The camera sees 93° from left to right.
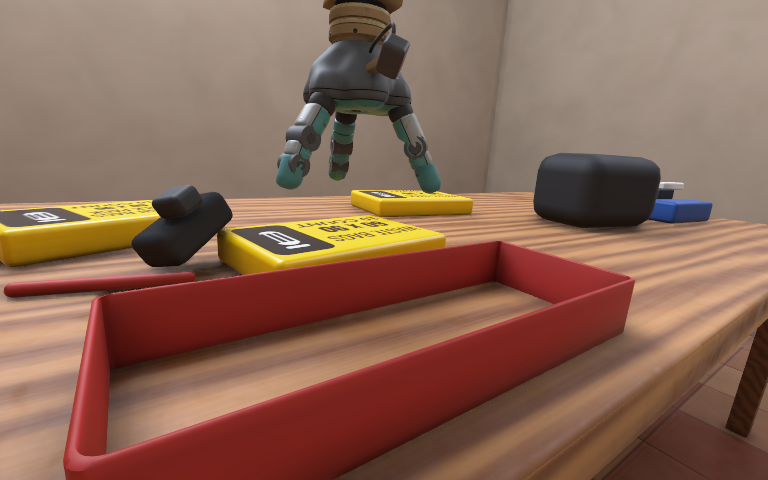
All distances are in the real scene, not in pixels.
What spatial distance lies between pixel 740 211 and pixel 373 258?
275.0cm

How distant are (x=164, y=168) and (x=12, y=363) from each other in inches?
82.62

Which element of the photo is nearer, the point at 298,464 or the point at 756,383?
the point at 298,464

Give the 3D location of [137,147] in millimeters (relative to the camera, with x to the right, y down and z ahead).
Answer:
(-1336, -501, 1984)

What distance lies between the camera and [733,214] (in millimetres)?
2180

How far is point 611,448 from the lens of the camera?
28.3 cm

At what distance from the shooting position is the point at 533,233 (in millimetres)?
897

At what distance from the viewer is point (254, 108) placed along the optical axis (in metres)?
2.28

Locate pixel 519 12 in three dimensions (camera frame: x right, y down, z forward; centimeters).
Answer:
(118.5, -199.0, 320.1)

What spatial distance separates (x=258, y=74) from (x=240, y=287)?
2286 millimetres

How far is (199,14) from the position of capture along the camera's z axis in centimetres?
200.8

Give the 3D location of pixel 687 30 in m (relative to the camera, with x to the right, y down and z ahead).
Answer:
(1.891, -1.305, 2.280)

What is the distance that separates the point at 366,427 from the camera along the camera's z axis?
0.20 metres

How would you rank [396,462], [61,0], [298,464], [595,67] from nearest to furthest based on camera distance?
1. [298,464]
2. [396,462]
3. [61,0]
4. [595,67]

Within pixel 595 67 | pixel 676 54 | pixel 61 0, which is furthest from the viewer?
pixel 595 67

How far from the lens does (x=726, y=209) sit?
220.4 cm

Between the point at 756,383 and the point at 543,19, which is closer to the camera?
the point at 756,383

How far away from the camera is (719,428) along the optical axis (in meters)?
1.37

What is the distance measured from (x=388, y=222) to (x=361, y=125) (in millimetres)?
2227

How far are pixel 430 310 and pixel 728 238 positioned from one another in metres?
1.05

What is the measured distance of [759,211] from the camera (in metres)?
2.09

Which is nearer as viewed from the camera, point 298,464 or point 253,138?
point 298,464

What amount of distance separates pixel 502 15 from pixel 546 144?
1.25 meters
